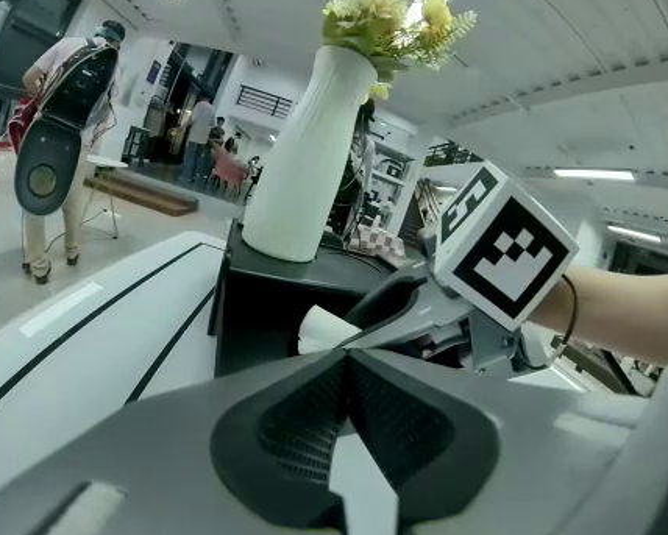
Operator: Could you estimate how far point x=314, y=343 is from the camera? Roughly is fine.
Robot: 8 in.
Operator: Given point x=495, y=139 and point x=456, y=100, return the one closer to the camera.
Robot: Point x=456, y=100.
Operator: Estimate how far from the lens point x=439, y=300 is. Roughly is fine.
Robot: 6 in.
